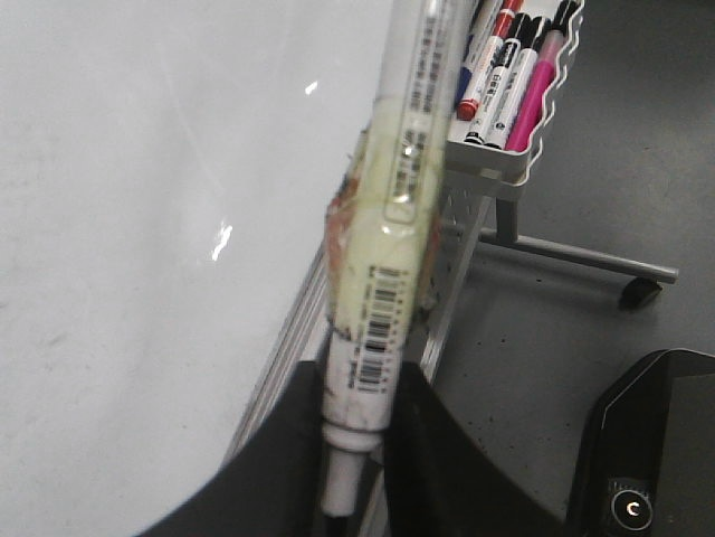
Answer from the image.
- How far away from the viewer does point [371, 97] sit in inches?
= 10.2
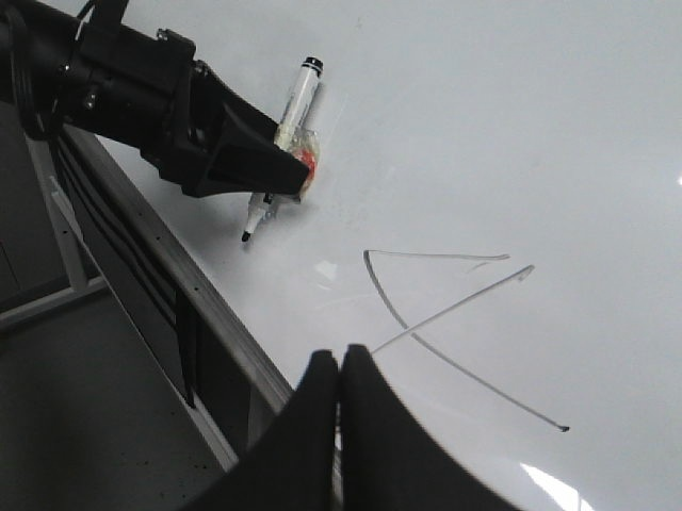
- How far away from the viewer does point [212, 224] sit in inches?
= 15.5
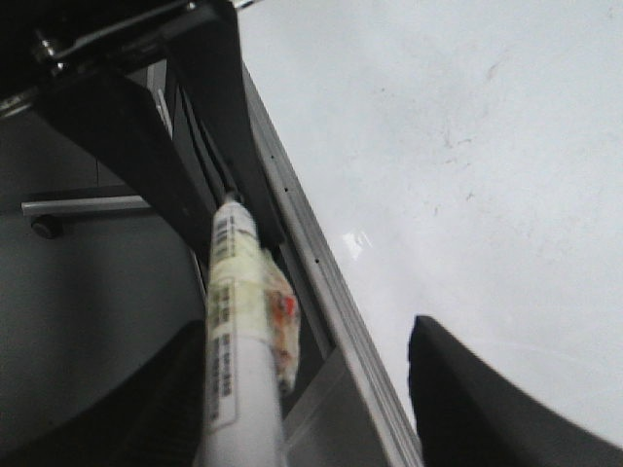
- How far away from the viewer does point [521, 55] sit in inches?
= 11.7
